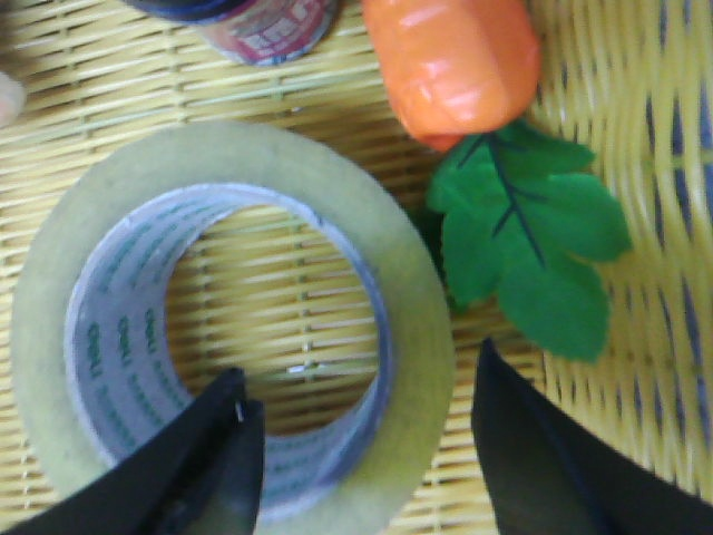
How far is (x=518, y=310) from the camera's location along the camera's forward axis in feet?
0.427

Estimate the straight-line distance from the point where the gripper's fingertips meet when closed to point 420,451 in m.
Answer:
0.024

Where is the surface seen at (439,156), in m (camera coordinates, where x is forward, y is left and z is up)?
(0.175, -0.027, 0.031)

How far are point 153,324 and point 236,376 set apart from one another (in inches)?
3.11

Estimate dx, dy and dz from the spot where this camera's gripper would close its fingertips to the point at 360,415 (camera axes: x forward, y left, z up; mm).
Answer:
(33, 1, -12)

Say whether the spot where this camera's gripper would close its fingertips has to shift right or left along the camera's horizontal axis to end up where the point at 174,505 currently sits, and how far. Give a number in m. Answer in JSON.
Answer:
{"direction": "left", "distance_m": 0.025}

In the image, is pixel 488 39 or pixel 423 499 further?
pixel 423 499

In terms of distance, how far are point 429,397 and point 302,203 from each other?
5.5cm

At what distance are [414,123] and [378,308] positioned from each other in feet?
0.165

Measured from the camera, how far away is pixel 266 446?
17.6cm

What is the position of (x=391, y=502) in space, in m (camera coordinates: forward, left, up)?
(0.131, -0.009, -0.059)

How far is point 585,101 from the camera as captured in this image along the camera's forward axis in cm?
14.3

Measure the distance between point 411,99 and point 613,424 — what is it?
10.3 cm

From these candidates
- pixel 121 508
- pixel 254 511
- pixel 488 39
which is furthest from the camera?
pixel 488 39

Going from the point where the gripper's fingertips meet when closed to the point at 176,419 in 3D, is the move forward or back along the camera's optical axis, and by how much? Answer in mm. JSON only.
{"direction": "back", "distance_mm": 26}

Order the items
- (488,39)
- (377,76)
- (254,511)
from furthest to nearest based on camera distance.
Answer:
1. (377,76)
2. (488,39)
3. (254,511)

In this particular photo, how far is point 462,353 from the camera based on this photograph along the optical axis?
0.586 ft

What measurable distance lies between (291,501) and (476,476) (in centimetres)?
7.2

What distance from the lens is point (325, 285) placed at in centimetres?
18.4

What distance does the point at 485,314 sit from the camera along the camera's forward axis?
0.177 metres

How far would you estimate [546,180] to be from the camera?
0.141 meters

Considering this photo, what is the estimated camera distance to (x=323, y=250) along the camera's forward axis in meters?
0.183

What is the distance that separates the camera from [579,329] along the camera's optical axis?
0.127 meters

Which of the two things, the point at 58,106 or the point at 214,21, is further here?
the point at 58,106

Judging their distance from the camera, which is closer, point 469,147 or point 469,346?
point 469,147

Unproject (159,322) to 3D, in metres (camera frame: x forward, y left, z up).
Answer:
(0.179, 0.063, -0.022)
